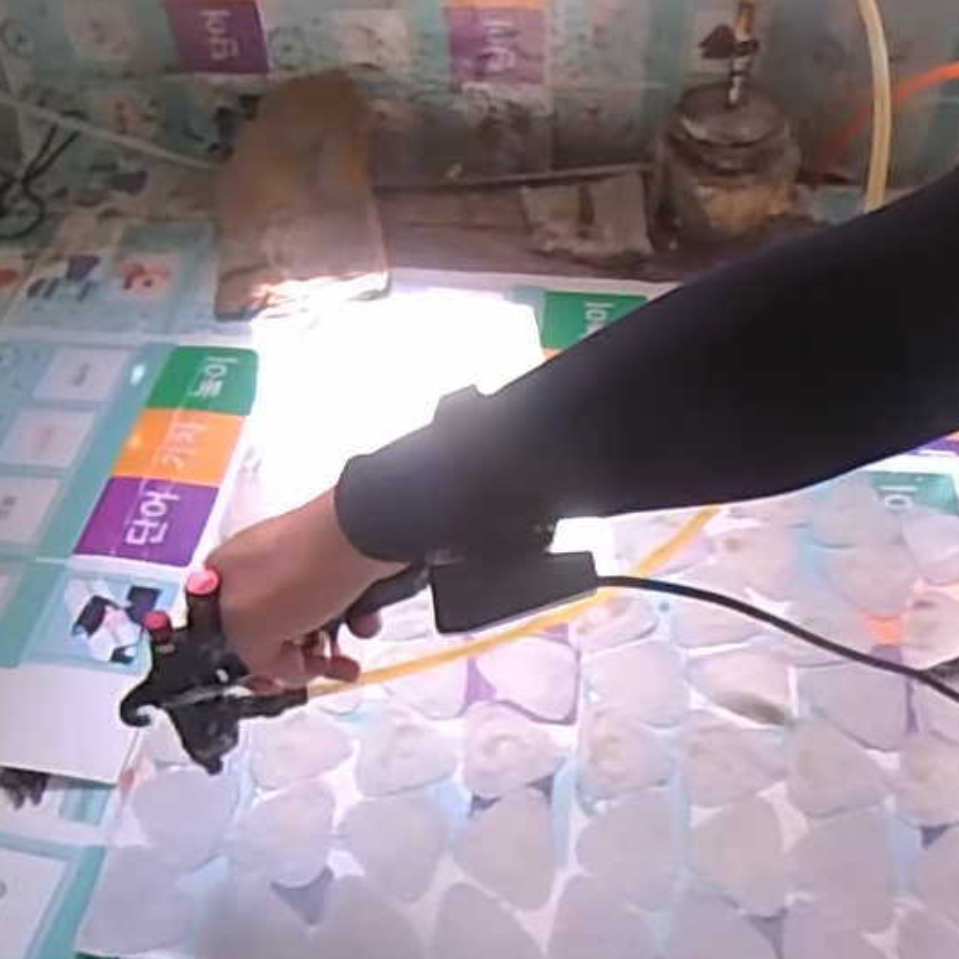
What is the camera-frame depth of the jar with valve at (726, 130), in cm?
87.4
